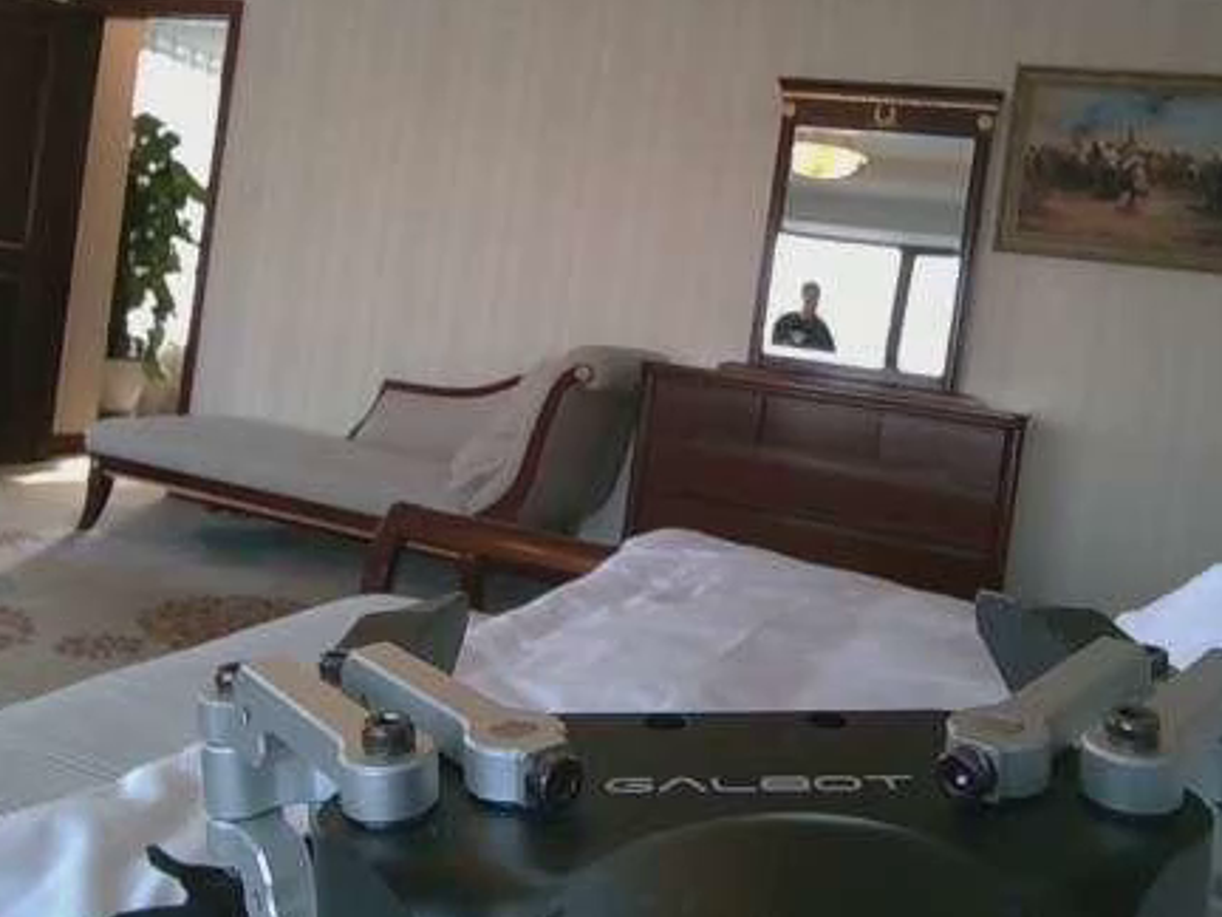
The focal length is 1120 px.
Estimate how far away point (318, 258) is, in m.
4.351
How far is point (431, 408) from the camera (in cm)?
407.0
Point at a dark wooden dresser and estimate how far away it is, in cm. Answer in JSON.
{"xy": [889, 485], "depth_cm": 322.6}
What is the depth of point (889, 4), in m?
3.715
